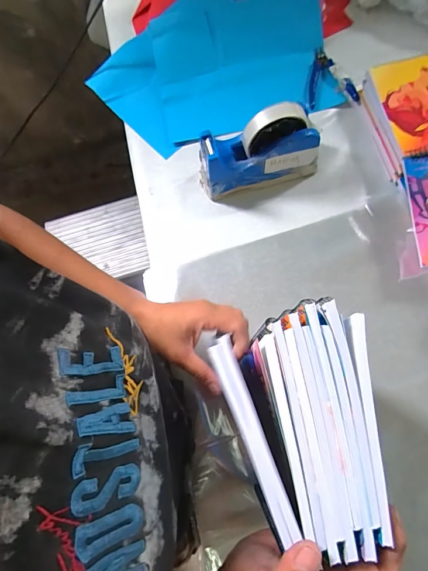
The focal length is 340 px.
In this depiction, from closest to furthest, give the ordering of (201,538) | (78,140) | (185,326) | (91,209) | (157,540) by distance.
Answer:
(157,540) → (185,326) → (201,538) → (91,209) → (78,140)

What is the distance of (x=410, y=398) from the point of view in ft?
1.353

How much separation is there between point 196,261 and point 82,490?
0.333 meters

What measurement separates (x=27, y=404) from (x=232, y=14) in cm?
62.7

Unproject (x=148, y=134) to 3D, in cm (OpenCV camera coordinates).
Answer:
(-10.5, -24.2, 54.7)

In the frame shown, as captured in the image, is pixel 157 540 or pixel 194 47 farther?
pixel 194 47

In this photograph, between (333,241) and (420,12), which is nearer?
(333,241)

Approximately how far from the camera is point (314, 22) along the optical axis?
0.542 meters

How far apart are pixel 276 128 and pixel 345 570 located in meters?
0.435

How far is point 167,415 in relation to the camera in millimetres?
309

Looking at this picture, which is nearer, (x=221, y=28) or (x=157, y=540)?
(x=157, y=540)

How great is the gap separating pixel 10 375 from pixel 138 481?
0.345 ft

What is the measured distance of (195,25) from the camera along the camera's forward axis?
1.781ft

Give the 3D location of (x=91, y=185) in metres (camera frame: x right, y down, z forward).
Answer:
(-0.430, -0.350, 1.192)

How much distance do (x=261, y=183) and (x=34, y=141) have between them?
0.986 meters

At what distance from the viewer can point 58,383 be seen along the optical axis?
7.39 inches

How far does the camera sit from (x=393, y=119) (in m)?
0.465

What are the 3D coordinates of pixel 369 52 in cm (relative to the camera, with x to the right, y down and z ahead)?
(25.5, -38.1, 55.7)

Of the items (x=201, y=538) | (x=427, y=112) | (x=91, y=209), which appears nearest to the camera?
(x=201, y=538)

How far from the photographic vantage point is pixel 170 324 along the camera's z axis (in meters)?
0.346

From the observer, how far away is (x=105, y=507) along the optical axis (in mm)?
187

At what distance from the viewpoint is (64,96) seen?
101.4 centimetres

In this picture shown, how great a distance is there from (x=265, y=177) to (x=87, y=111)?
33.42 inches
